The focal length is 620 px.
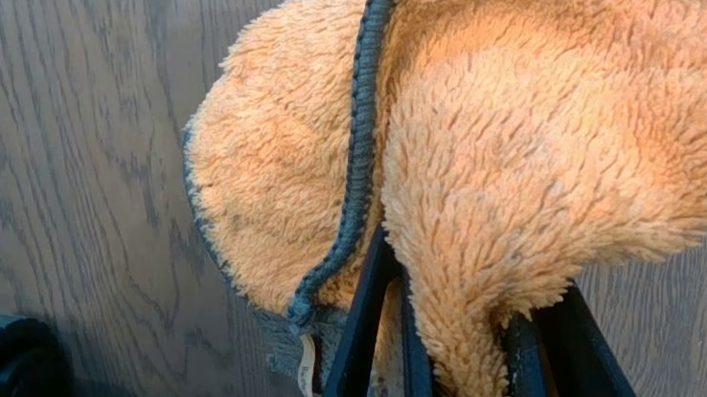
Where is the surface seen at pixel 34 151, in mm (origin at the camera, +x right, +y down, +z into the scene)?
(-246, -35, 504)

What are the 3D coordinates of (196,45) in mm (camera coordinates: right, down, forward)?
(-113, -111, 467)

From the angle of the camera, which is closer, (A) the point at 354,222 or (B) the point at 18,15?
(A) the point at 354,222

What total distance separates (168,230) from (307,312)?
1.310 ft

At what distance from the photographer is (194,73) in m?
0.473

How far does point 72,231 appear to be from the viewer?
51.7 cm

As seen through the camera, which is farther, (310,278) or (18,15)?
(18,15)

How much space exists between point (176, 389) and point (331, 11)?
1.594 ft

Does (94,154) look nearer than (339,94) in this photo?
No

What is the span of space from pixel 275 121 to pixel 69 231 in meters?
0.444

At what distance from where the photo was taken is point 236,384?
0.532 meters

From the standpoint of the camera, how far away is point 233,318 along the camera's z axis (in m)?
0.517

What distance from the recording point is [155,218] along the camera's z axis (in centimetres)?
50.5

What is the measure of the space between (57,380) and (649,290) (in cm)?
49.8

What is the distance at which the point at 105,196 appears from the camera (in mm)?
505

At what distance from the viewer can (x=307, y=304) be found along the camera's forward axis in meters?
0.130

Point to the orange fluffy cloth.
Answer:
(559,92)

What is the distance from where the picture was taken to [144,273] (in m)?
0.518
